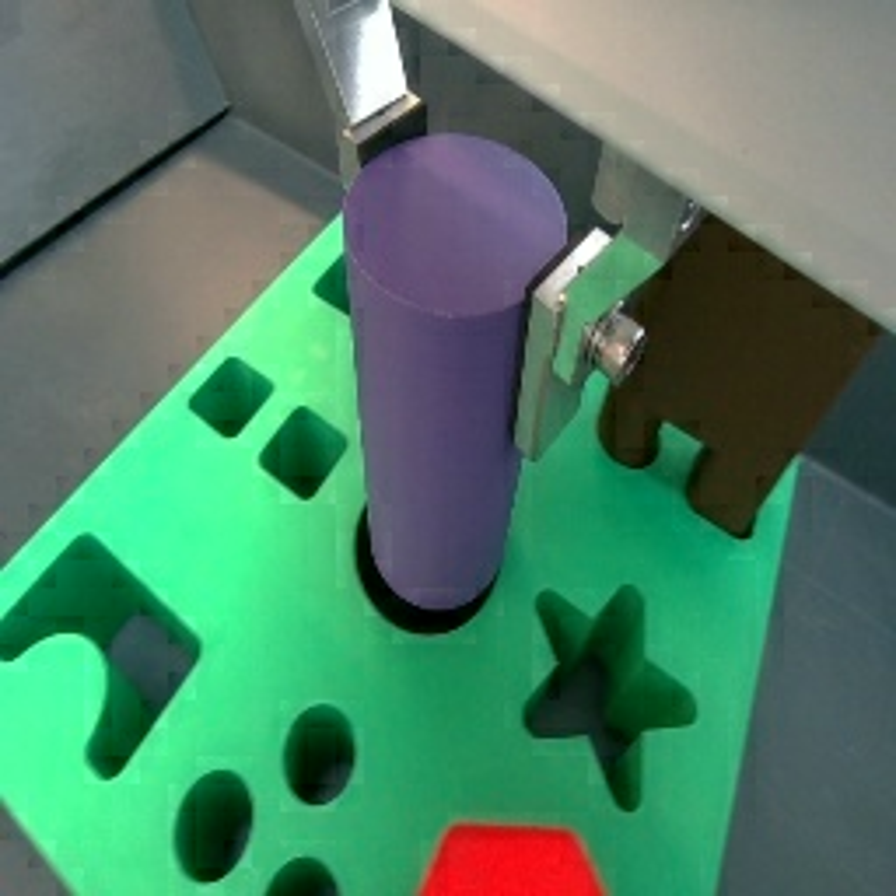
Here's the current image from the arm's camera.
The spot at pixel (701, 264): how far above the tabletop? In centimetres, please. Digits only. 12.3
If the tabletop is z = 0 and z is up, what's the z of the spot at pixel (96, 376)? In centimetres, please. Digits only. 0.0
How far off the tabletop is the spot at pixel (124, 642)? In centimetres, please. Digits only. 0.0
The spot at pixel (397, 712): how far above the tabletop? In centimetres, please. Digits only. 5.0
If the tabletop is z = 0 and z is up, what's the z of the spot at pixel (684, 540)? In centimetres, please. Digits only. 4.9
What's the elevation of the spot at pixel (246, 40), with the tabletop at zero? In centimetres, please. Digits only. 4.2
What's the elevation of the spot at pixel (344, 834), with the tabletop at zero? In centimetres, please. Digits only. 5.0
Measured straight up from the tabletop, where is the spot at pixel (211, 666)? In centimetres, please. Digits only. 5.0
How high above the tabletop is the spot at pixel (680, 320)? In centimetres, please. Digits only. 10.6
